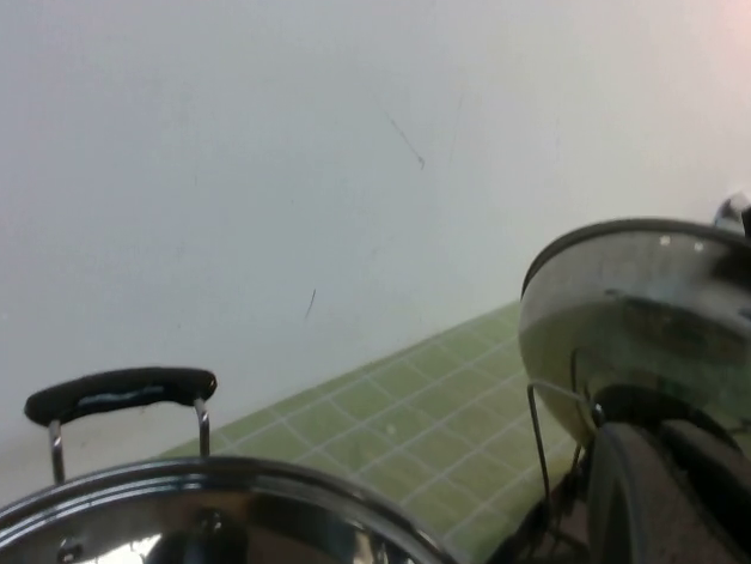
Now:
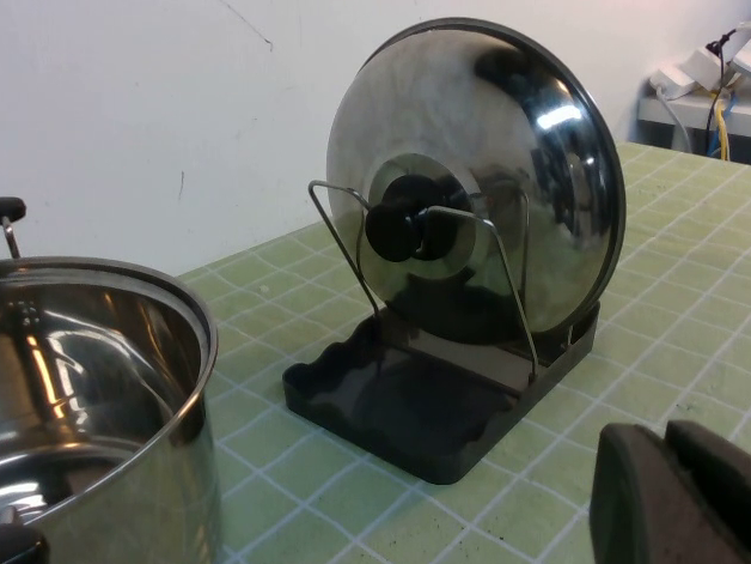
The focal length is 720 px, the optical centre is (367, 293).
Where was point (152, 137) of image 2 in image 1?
[301, 262]
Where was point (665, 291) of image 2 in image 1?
out of view
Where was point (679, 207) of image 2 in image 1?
out of view
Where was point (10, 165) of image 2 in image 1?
[159, 296]
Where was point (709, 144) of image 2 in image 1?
out of view
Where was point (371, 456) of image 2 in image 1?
out of view
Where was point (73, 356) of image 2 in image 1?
out of view
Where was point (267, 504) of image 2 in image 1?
out of view
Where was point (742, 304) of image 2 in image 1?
out of view
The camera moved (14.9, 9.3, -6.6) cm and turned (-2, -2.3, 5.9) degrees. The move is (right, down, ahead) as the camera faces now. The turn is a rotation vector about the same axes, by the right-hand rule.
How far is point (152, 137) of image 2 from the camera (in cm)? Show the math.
Same point in image 1: (301, 262)
Lens distortion: small
With the camera's turn undone = (301, 262) rotated by (2, 2.3, -5.9) degrees = (326, 242)
Disparity in x = 326 − 152 = 174 px
Pixels from centre = 326 − 367 = -41 px
Depth = (focal length × move right − pixels from centre × move ahead) ÷ disparity = (720 × 14.9 − (-41) × (-6.6)) ÷ 174 = (10728 − 270.6) ÷ 174 = 10457.4 ÷ 174 = 60.1 cm
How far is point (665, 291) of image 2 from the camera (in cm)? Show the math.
Same point in image 1: out of view, so can't triangulate
Estimated depth ≈ 64.2 cm
